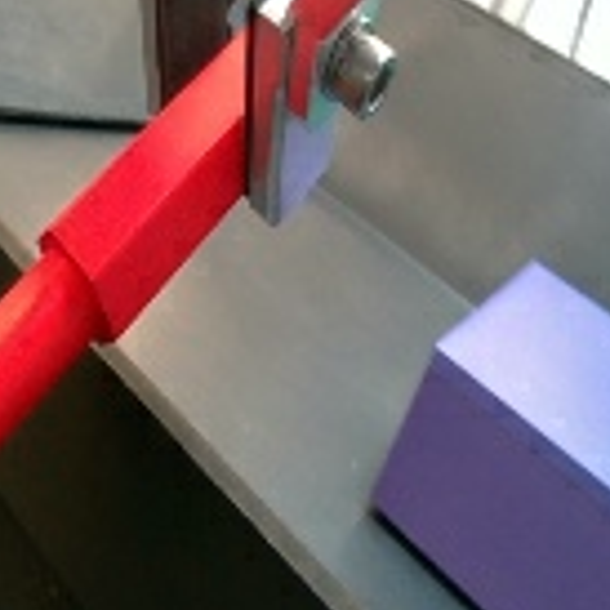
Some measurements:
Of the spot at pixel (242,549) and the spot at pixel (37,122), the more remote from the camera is the spot at pixel (37,122).
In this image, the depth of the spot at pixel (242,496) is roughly 133 mm.
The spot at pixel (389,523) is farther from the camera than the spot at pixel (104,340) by 127 mm.
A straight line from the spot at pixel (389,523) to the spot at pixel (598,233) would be 314 mm long.
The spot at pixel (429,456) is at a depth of 244 mm.
